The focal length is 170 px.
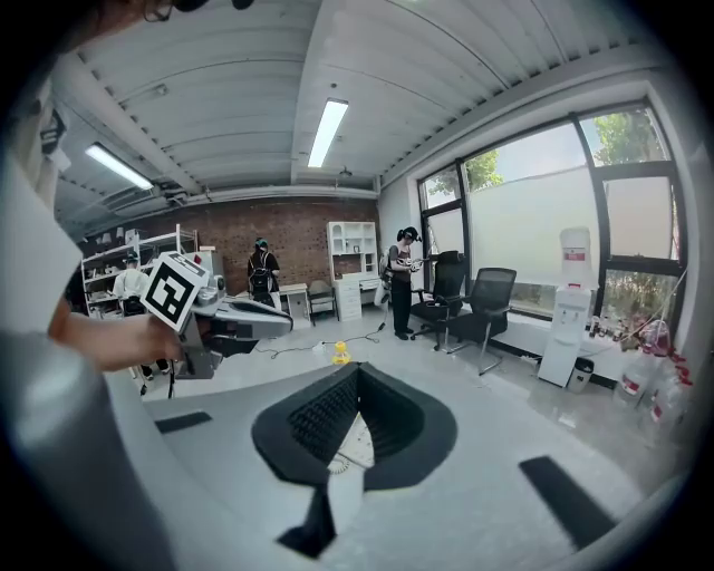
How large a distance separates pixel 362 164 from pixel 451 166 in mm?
1568

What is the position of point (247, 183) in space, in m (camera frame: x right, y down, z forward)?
(-2.274, -2.001, 2.745)

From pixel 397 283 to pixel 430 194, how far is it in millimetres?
1920

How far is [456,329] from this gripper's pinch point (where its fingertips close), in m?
1.691

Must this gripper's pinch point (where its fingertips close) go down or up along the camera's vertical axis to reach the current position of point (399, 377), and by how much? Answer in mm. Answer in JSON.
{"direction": "down", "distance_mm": 880}

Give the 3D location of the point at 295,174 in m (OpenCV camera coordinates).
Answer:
(-1.121, -1.876, 2.533)

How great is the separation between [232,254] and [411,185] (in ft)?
11.998

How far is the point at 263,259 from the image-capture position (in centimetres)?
226.6

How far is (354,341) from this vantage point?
2.303 metres

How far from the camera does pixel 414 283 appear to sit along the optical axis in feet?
10.019

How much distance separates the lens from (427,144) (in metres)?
2.015

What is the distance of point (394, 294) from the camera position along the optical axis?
2.225 metres

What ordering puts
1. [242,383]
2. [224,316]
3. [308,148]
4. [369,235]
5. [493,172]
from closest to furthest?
1. [224,316]
2. [242,383]
3. [493,172]
4. [308,148]
5. [369,235]

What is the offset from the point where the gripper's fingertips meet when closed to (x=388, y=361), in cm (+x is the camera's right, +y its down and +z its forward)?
(33.5, 84.2, 166.0)

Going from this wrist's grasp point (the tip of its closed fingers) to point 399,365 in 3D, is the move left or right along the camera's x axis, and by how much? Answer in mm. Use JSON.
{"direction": "right", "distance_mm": 445}

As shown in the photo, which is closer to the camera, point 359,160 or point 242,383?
point 242,383

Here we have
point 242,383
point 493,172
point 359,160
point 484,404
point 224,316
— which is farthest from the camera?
point 359,160

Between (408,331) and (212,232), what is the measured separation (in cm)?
398.0

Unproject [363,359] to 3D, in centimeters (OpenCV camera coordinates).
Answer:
(4.3, 90.6, 185.9)

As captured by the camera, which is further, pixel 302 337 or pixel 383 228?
pixel 383 228

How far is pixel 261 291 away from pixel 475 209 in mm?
3289

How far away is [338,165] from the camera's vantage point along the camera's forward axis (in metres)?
2.717

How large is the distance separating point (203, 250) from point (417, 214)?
3754 mm

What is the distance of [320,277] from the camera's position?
138.56 inches

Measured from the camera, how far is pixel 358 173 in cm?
309.2

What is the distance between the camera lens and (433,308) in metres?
2.045

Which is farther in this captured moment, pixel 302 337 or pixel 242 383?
pixel 302 337
